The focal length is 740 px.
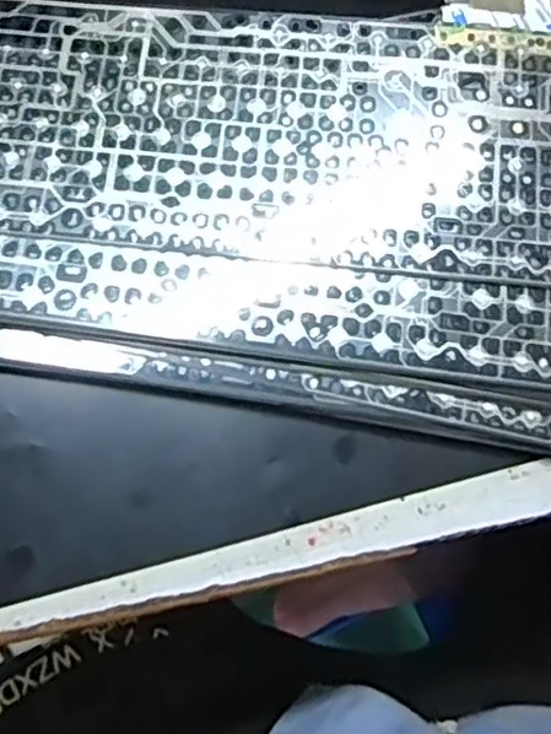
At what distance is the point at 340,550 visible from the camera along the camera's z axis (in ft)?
1.106

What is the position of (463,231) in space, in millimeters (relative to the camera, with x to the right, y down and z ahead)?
(85, -62, 324)

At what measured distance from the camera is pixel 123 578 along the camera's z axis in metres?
0.340

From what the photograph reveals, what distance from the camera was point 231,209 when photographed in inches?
13.03

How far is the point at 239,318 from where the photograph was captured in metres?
0.325

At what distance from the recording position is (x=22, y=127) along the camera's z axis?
13.38 inches

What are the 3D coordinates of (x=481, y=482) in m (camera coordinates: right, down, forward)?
(0.092, 0.047, 0.342)

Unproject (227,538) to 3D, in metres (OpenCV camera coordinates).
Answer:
(-0.019, 0.068, 0.341)

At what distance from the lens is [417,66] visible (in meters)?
0.327

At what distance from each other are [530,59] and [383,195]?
9.9cm

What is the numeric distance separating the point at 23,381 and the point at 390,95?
211 mm

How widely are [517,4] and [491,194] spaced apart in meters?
0.104

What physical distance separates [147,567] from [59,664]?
28.2 cm

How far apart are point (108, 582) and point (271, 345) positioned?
118 mm

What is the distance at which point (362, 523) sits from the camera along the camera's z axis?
33.9cm

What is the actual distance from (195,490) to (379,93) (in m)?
0.196

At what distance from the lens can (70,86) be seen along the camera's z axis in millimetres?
341

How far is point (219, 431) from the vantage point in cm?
34.2
